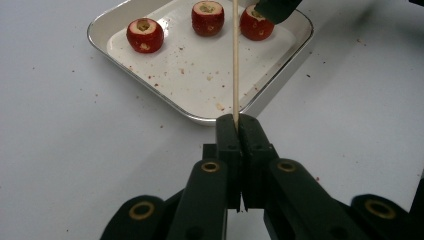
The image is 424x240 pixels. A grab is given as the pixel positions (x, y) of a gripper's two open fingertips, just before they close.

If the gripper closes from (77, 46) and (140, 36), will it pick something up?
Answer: No

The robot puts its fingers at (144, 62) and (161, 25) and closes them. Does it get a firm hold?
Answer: Yes

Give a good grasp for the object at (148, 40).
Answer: [[115, 47], [176, 36]]

